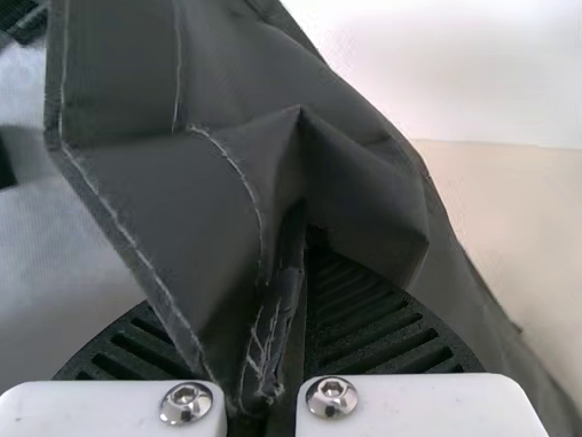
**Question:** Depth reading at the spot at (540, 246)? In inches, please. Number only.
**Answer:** 14.8

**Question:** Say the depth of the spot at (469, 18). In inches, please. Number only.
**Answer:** 12.4

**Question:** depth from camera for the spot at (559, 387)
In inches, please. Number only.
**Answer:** 12.8

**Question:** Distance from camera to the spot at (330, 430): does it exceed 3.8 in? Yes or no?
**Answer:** No.

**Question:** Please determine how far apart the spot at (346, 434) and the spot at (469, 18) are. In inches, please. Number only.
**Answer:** 13.0

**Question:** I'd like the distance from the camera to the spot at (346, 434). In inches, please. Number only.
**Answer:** 2.4

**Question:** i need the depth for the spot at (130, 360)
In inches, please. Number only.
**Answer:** 3.2

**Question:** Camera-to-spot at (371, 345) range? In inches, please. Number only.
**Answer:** 3.3

